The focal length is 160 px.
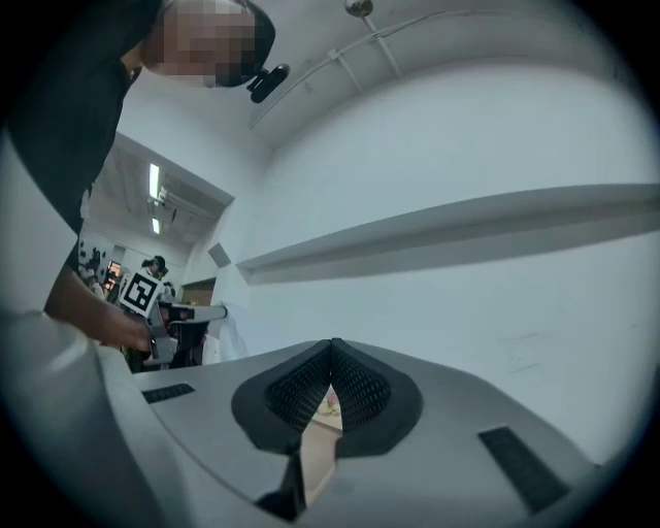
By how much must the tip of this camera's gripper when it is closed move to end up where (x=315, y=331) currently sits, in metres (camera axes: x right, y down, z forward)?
(-0.068, 0.276, 0.613)

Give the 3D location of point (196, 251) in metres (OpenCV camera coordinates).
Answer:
(-3.640, -0.343, 3.469)

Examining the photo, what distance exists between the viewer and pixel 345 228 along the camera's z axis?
60.5 centimetres

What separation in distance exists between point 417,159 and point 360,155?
0.316 metres

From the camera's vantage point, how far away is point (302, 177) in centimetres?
97.5

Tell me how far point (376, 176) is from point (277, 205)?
730 millimetres

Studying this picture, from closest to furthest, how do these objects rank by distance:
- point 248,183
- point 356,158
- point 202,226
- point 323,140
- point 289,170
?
1. point 356,158
2. point 323,140
3. point 289,170
4. point 248,183
5. point 202,226

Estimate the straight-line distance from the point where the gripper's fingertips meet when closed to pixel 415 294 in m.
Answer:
0.523

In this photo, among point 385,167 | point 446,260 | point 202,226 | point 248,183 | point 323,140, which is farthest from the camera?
point 202,226

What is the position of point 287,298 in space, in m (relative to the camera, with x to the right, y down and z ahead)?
(-0.262, 0.210, 0.912)

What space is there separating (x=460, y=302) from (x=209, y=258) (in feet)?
9.333

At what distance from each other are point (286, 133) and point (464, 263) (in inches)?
86.11

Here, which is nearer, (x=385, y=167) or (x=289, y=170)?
(x=385, y=167)

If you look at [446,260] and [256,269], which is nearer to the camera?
[446,260]

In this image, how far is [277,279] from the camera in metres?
1.024

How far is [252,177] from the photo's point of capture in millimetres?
1486

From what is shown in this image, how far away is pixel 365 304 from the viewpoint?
62.1 centimetres

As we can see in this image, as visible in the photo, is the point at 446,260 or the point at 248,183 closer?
the point at 446,260

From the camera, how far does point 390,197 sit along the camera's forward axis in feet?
1.728

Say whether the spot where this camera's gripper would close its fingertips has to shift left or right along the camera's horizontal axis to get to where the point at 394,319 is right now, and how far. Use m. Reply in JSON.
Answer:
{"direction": "right", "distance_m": 0.242}

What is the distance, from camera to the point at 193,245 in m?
4.206

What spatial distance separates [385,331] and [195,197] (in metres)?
4.154

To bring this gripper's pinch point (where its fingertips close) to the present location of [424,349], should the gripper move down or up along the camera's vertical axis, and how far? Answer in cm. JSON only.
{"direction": "down", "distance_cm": 23.4}

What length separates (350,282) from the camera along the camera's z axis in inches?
27.55

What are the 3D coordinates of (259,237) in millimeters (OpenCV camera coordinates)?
(-510, -186, 1053)

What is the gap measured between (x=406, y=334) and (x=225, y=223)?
1508mm

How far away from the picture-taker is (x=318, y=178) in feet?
2.810
